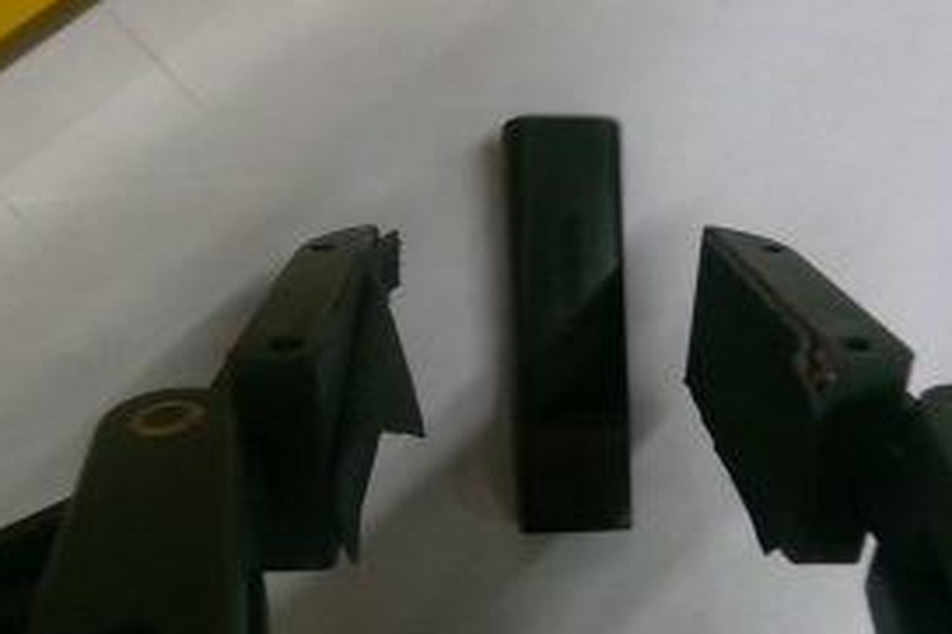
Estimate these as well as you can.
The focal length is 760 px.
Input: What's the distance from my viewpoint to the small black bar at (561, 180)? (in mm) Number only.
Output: 112
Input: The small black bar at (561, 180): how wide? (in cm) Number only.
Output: 1.6
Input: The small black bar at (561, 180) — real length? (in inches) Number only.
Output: 2.4
